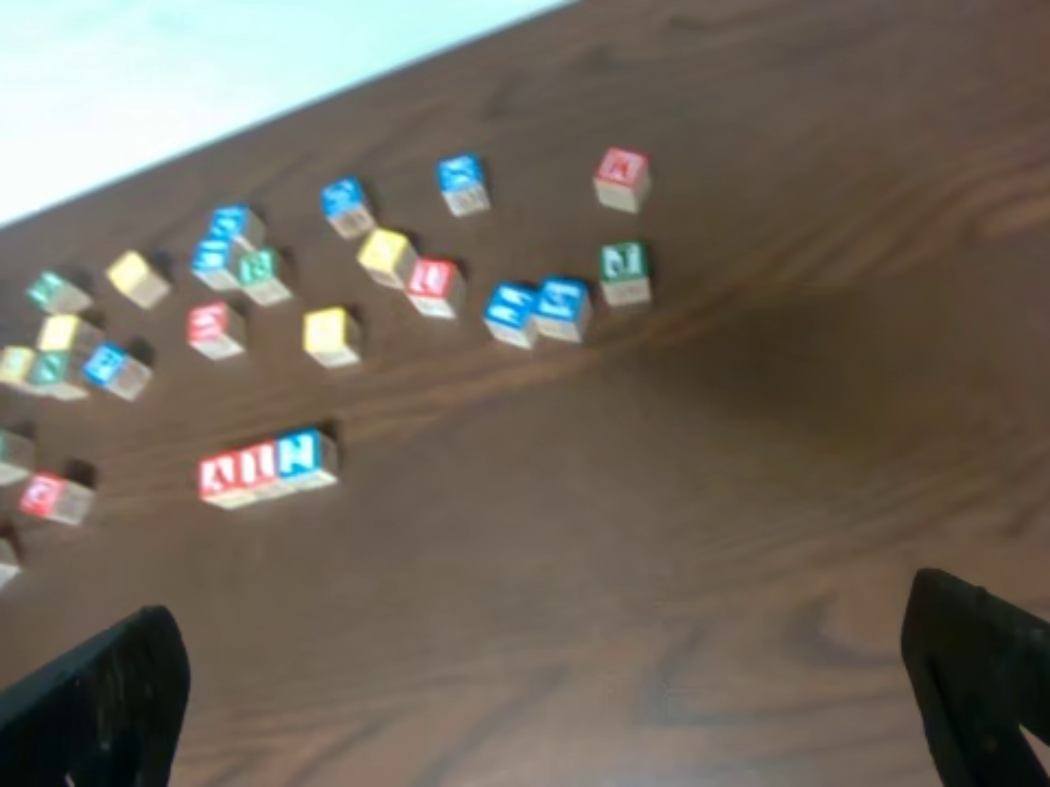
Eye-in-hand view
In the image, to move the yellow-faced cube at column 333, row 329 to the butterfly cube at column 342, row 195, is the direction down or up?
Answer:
up
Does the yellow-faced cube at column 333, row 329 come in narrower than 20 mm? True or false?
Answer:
False.
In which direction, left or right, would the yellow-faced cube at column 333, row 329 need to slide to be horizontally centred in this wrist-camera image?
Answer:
right
